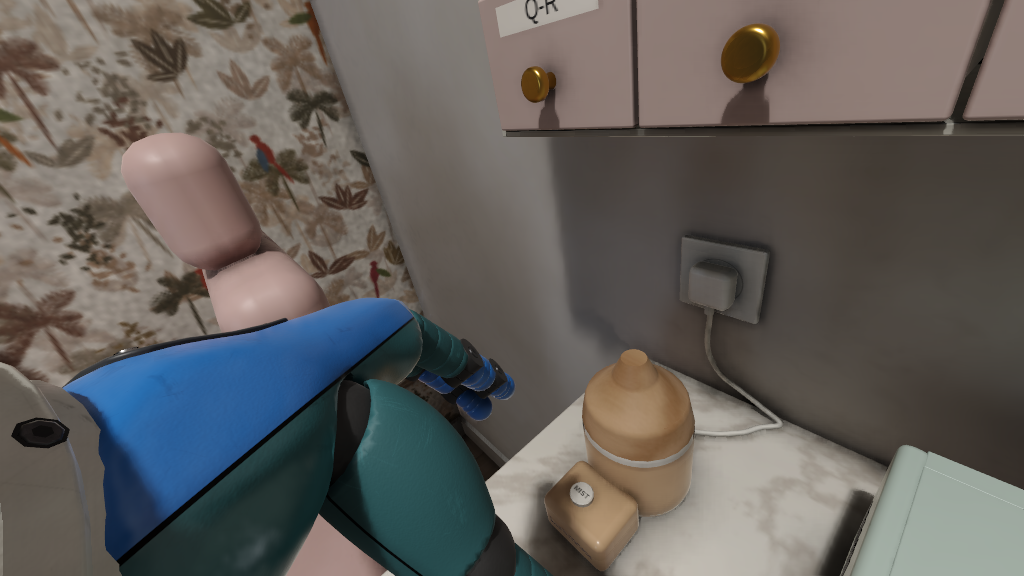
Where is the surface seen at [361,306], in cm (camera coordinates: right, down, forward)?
(-4.3, 0.5, 11.1)

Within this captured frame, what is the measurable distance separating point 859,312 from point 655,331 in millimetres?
221

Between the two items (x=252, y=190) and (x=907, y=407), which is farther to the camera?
(x=252, y=190)

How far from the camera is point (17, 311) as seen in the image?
70.4cm

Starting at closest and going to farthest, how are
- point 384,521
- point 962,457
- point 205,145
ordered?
1. point 384,521
2. point 962,457
3. point 205,145

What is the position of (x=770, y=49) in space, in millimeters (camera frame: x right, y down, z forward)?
(105, -97, 157)

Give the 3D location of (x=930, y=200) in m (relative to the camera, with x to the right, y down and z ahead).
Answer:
(0.291, -0.061, 0.269)

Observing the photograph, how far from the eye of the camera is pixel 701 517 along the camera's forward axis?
0.363 meters

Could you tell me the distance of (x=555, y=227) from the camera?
1.901ft

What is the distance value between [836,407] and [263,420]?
1.625 feet

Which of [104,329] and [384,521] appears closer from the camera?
[384,521]

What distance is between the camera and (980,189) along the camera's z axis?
0.249 meters

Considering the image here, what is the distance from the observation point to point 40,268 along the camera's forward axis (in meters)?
0.707

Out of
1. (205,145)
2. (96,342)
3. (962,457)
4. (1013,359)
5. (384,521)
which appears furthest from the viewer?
(96,342)

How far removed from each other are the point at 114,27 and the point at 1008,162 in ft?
3.828

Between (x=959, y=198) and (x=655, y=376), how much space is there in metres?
0.234

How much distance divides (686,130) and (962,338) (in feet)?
0.908

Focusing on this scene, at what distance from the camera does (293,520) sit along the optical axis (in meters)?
0.060

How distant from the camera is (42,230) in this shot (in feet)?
2.284

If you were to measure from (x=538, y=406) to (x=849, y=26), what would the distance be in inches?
34.00

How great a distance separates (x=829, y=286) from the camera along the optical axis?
0.340 meters

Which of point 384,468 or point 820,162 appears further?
point 820,162

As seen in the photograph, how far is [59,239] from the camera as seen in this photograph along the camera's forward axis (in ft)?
2.337
